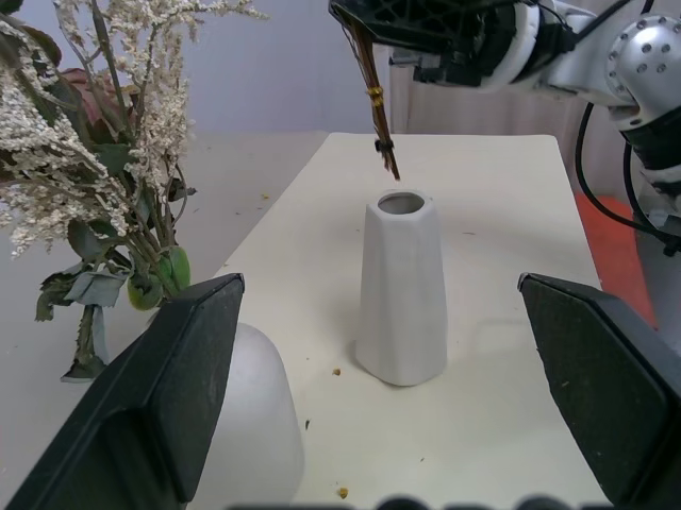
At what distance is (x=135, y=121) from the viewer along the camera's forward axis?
6.72 inches

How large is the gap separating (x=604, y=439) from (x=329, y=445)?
243 mm

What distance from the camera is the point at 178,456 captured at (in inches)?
2.56

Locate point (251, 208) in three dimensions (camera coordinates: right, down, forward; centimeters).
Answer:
(-12.5, -7.0, 57.0)

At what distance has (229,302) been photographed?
0.091m

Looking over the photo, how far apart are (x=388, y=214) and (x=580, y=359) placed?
0.606 ft

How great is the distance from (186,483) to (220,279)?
4.1cm

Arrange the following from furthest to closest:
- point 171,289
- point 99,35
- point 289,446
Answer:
point 289,446, point 171,289, point 99,35

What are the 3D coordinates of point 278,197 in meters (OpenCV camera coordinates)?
(-0.092, -0.089, 0.593)

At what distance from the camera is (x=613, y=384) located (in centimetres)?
6.8

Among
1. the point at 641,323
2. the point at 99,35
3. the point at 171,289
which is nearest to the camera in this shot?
the point at 641,323

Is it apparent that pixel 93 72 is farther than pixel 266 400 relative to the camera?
No

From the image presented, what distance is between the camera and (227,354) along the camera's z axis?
0.292 ft

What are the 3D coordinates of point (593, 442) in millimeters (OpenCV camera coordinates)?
(45, 33, 75)

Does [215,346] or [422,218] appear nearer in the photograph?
[215,346]

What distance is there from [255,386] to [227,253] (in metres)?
0.301

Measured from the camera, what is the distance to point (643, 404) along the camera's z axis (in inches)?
2.43

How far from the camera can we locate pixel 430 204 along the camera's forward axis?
0.257 metres

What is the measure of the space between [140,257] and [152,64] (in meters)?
0.080

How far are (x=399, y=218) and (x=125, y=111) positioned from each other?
0.153 m

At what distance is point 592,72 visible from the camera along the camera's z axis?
0.905ft

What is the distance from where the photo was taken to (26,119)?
0.128 m

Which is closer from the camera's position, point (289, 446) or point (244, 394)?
point (244, 394)
